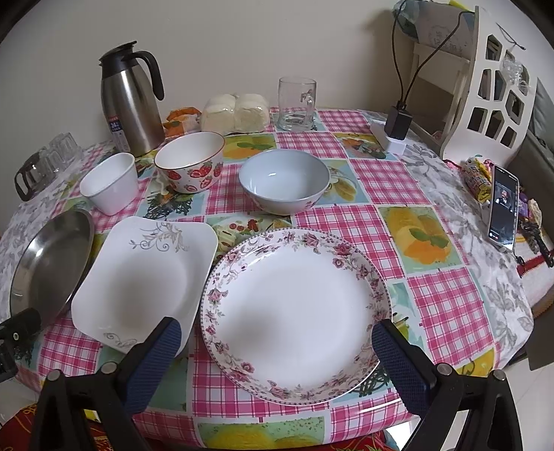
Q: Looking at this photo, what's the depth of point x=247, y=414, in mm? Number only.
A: 147
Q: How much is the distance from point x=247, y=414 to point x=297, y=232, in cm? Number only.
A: 19.3
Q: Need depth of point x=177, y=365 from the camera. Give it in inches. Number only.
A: 6.9
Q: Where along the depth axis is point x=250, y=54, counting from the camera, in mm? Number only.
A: 494
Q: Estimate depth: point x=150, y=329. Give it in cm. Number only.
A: 19.5
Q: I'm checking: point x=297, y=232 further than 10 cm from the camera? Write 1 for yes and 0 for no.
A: 1
